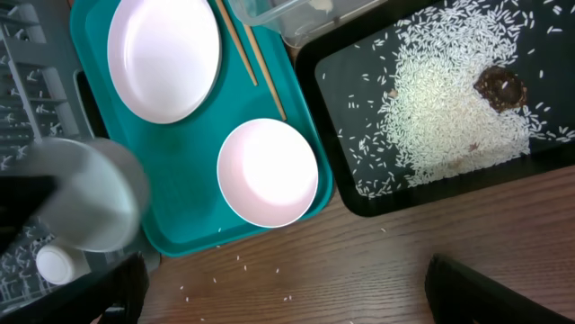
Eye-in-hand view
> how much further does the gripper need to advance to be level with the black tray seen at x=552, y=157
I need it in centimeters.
16.4
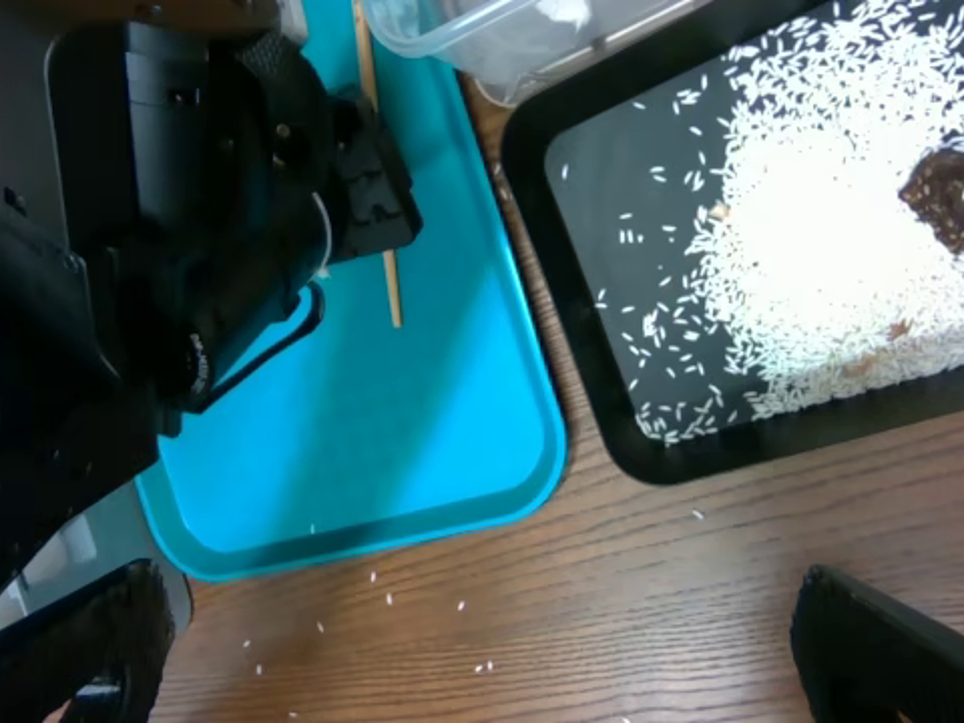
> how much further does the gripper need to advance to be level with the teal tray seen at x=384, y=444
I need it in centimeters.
25.8
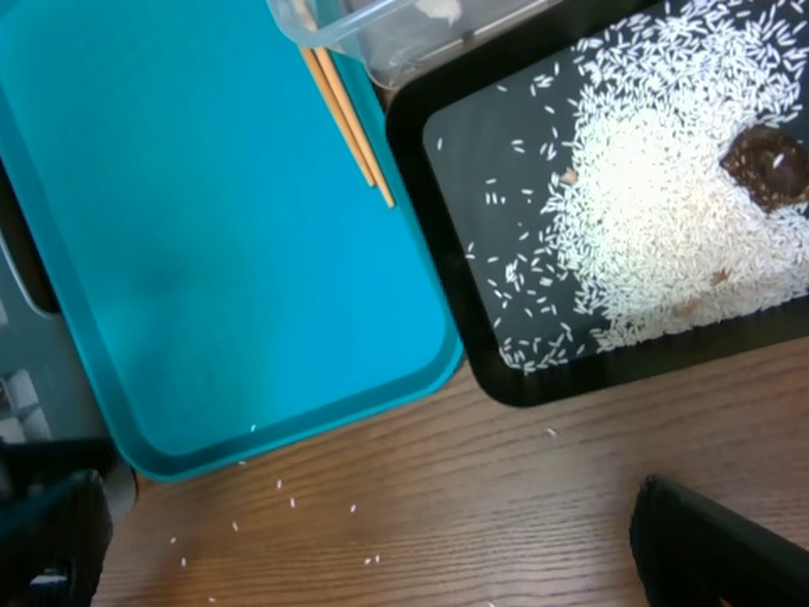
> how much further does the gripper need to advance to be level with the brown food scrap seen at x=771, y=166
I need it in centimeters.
18.9
